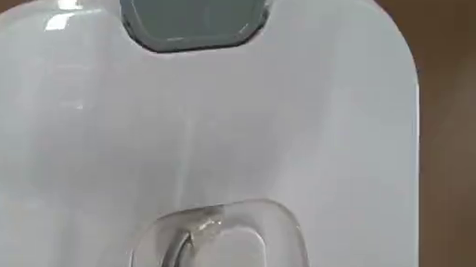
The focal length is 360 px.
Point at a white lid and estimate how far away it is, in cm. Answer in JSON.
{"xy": [76, 134], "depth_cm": 16.3}
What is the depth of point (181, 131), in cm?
16.9
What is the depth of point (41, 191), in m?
0.17
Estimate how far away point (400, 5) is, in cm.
33.3
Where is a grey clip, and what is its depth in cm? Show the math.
Location: (173, 14)
Edges: (123, 17), (264, 8)
Apparent size = sqrt((264 - 123)^2 + (17 - 8)^2) = 141 px
Actual size: about 6.2 cm
Depth = focal length * actual size / apparent size = 360 * 6.2 / 141 = 15.8 cm
